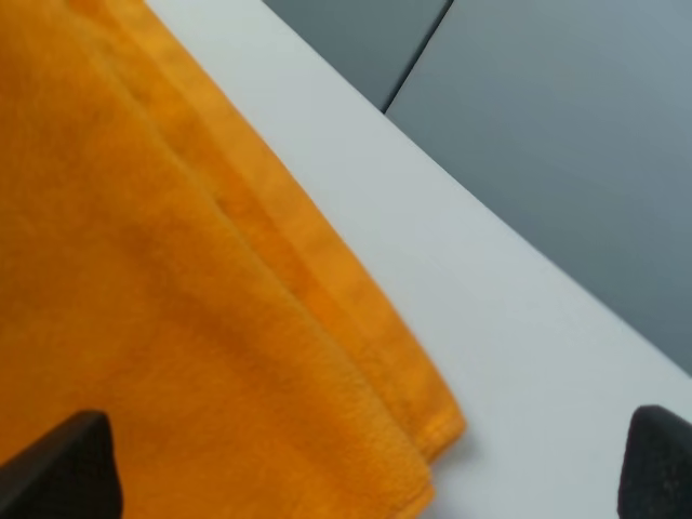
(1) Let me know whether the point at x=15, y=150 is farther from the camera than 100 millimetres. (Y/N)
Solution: Y
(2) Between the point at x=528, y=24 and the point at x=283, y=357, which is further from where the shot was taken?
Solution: The point at x=528, y=24
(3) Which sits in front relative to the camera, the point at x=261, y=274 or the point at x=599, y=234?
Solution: The point at x=261, y=274
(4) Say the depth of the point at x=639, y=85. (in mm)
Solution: Approximately 378 millimetres
